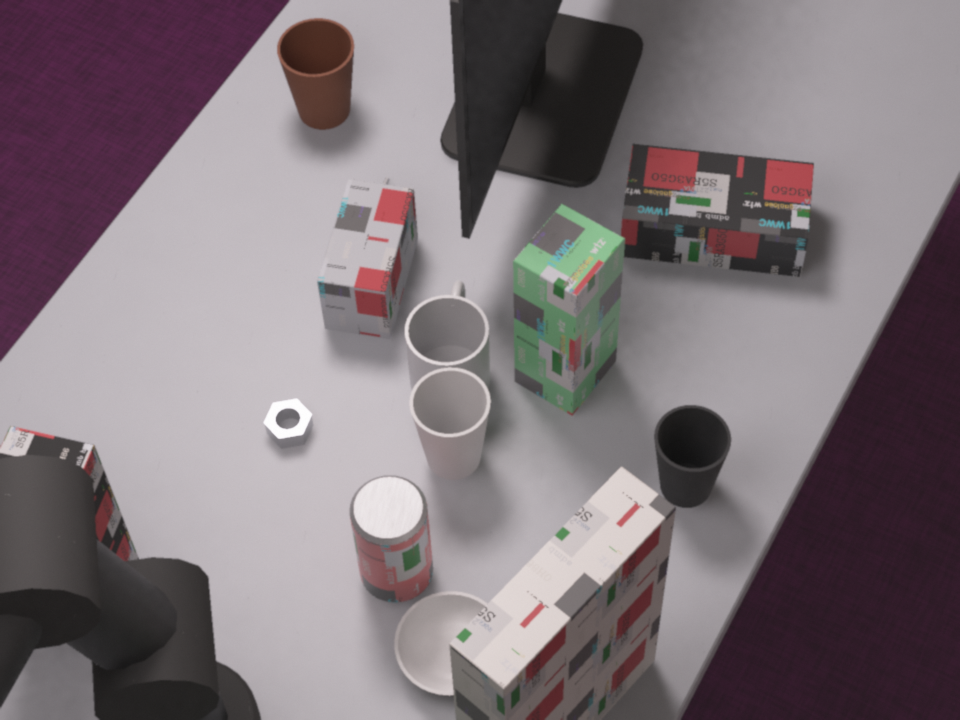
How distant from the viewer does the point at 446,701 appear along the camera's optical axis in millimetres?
1627

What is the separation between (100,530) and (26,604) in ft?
1.092

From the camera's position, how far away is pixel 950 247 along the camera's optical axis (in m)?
2.708

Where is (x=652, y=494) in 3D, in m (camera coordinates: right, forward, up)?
(0.129, 1.408, -0.100)

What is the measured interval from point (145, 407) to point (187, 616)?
40.9cm

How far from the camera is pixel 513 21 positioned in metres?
1.726

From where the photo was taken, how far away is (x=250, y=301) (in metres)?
1.854

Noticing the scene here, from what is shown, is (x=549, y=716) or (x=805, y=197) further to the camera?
(x=805, y=197)

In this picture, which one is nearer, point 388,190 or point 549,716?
point 549,716

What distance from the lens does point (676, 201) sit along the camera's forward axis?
1.827 meters

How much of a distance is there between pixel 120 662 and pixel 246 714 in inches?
9.03

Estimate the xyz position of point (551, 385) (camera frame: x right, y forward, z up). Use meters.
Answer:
(0.066, 1.756, -0.024)

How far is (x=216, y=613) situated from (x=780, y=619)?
960 millimetres

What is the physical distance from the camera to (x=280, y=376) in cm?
180.7

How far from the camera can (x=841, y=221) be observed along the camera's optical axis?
1.891m

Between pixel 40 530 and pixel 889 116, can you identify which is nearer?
pixel 40 530

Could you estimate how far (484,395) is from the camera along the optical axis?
1.683 metres
